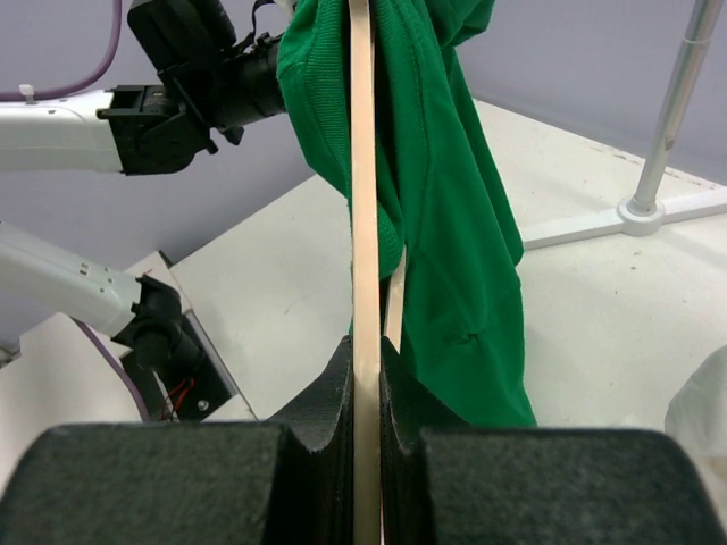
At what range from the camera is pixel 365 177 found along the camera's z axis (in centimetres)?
12.7

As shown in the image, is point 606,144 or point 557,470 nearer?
point 557,470

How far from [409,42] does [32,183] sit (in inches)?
28.57

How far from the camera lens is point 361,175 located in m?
0.13

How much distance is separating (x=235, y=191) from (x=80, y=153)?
19.20 inches

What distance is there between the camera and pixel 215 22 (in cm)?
34.0

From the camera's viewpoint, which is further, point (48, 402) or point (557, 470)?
point (48, 402)

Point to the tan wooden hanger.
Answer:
[360, 170]

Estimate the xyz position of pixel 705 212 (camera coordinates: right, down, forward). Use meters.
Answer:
(0.453, -0.091, 0.600)

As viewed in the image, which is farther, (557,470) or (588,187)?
(588,187)

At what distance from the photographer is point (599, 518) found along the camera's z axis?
1.18 inches

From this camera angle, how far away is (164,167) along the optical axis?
408mm

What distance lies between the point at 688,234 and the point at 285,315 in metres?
0.57

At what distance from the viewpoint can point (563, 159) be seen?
0.75 m

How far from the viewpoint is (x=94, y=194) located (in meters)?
0.72

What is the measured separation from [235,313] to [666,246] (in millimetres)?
622

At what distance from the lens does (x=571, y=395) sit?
49.2 cm

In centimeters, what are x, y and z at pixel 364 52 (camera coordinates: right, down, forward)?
(-0.3, -7.3, 14.3)
